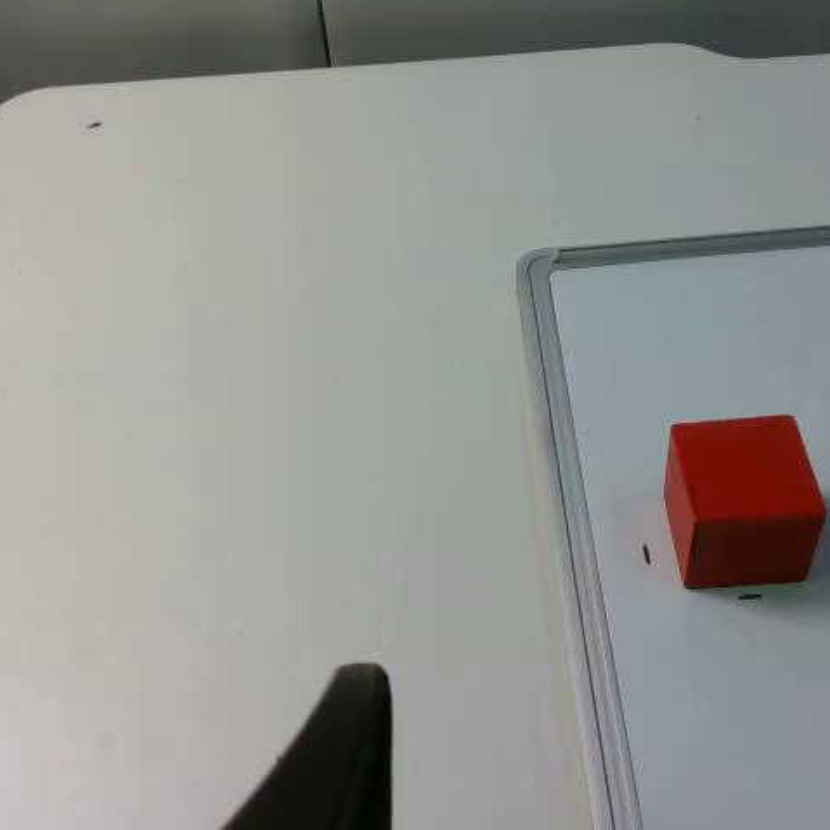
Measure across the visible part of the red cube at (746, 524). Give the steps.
Real size ≈ 6.9 cm
Opposite edges: (738, 418), (751, 585)
Size in the image = √((751 - 738)² + (585 - 418)²) = 168 px
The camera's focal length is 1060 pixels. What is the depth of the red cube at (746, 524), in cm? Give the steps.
Depth = focal length · real size / size in the image = 1060 · 6.9 / 168 = 43.5 cm
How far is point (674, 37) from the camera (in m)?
0.791
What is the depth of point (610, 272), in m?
0.585
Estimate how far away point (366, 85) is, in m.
0.740
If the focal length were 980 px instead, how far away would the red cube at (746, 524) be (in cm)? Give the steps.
Depth = focal length · real size / size in the image = 980 · 6.9 / 168 = 40.2 cm
